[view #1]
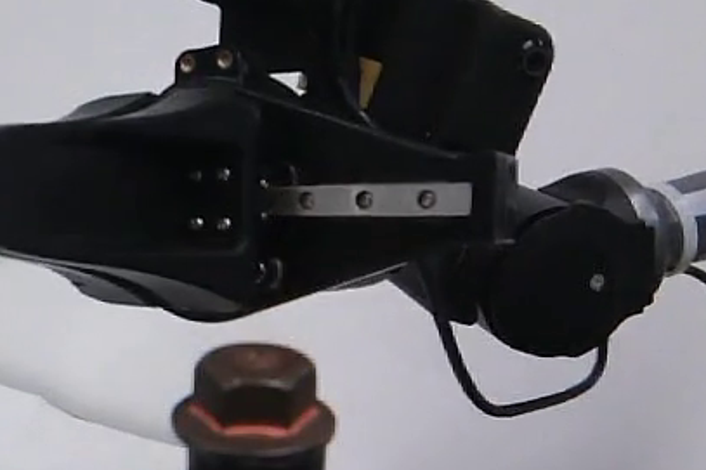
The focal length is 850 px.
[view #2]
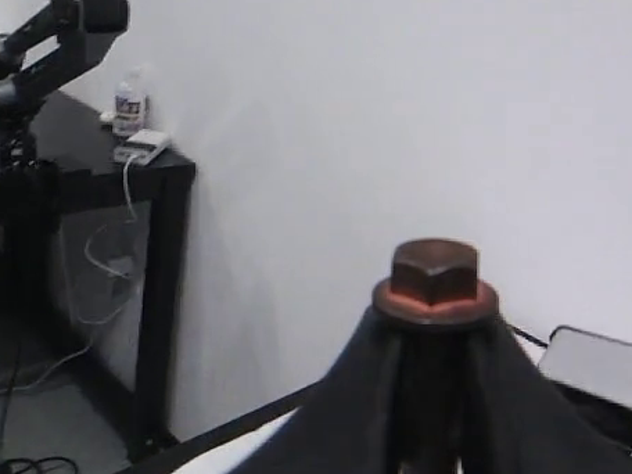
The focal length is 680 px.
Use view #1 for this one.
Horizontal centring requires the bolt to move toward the right.
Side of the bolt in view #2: right.
